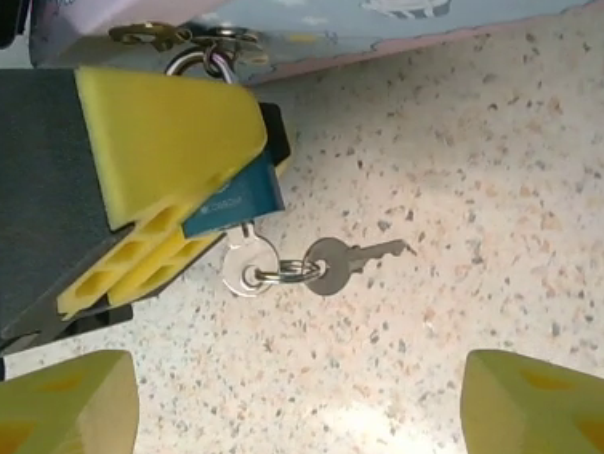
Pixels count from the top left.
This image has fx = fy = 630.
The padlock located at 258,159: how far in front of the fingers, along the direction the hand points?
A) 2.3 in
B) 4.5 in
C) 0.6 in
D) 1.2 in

A)

